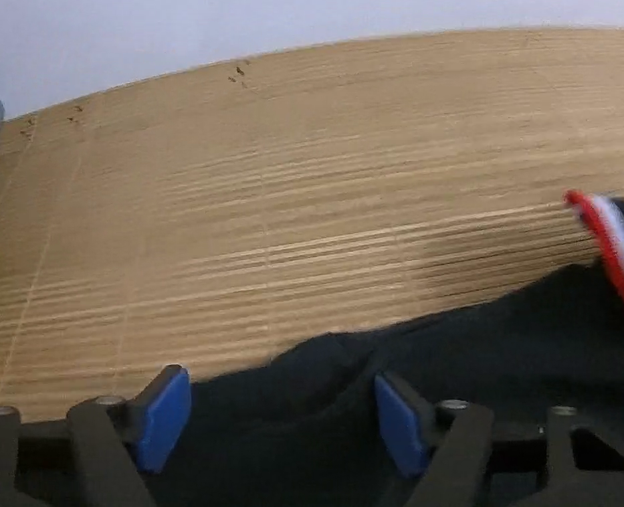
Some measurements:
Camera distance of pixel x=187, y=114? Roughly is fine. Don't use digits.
three hundred twenty-one millimetres

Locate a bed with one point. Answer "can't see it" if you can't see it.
can't see it

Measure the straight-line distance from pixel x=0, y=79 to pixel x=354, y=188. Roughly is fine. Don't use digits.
three hundred twenty-six millimetres

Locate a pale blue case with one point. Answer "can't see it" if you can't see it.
can't see it

